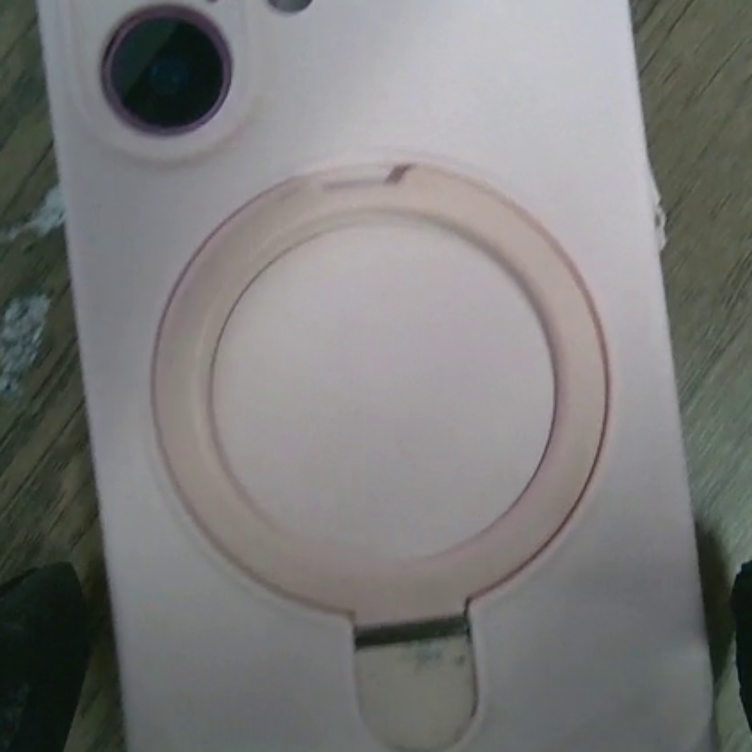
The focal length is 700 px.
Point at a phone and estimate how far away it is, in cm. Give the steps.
Position in the image: (352, 152)
Edge pixels: (83, 379), (666, 311)
Apparent size = √((666 − 83)² + (379 − 311)²) = 587 px
True size ≈ 7.4 cm
Depth = focal length × true size ÷ apparent size = 700 × 7.4 ÷ 587 = 8.8 cm
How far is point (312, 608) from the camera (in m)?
0.086
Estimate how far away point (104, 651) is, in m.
0.098
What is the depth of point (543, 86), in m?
0.088
